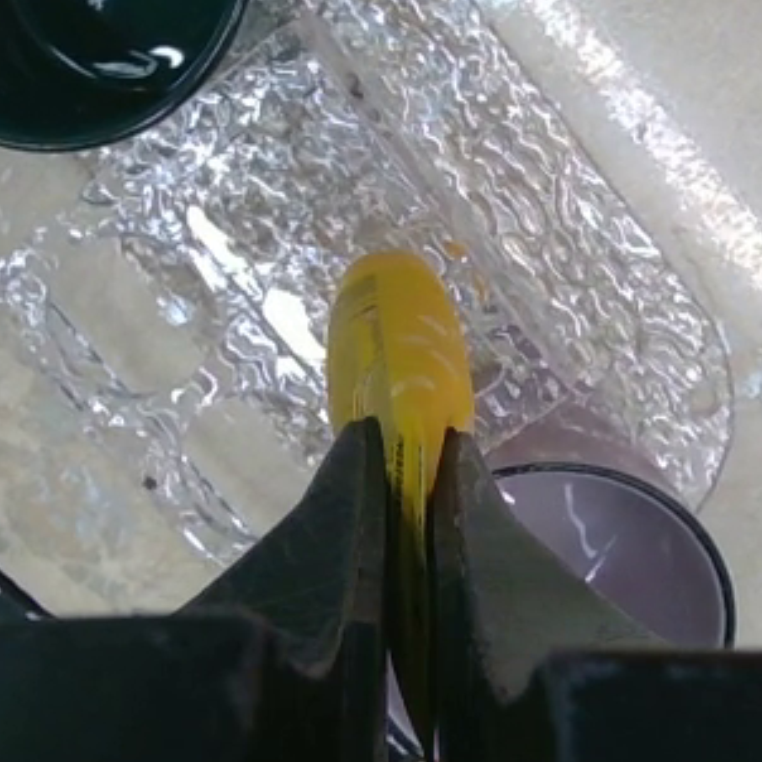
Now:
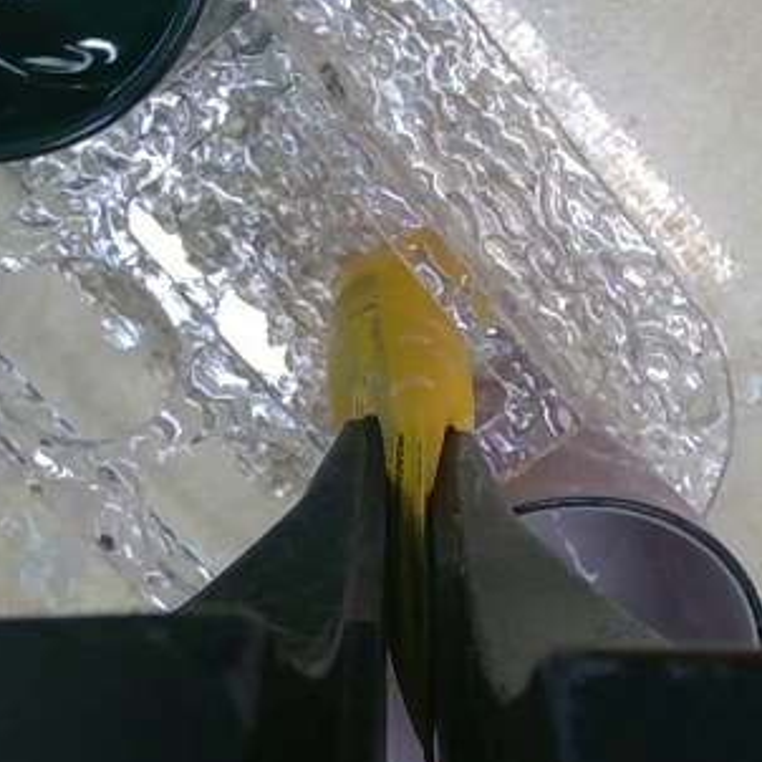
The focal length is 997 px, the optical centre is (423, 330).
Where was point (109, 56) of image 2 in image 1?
[171, 63]
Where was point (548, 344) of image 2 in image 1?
[557, 334]
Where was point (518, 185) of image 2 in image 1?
[534, 187]
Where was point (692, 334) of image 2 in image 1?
[695, 330]
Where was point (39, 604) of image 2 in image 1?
[90, 556]
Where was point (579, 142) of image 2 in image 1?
[591, 149]
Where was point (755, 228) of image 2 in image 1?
[757, 233]
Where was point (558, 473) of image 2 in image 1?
[542, 441]
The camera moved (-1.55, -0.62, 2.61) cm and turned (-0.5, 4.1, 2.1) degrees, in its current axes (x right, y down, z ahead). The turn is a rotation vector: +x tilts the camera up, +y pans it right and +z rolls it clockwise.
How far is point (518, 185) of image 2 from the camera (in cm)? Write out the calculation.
Match in image 1: (534, 187)
Lens distortion: small
Corrected for the turn = (534, 187) rotated by (0.5, -4.1, -2.1) degrees = (457, 176)
Shift in x = 457 - 518 = -61 px
Pixels from centre = 457 - 423 = 34 px
Depth = (focal length * move right - pixels from centre * move ahead) / shift = (997 * (-1.55) - 34 * 2.61) / (-61) = (-1545.35 - 88.74) / (-61) = -1634.09 / (-61) = 26.8 cm
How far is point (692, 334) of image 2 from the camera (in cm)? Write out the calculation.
Match in image 1: (695, 330)
Lens distortion: small
Corrected for the turn = (695, 330) rotated by (0.5, -4.1, -2.1) degrees = (619, 313)
Shift in x = 619 - 692 = -73 px
Pixels from centre = 619 - 423 = 196 px
Depth = (focal length * move right - pixels from centre * move ahead) / shift = (997 * (-1.55) - 196 * 2.61) / (-73) = (-1545.35 - 511.56) / (-73) = -2056.91 / (-73) = 28.2 cm
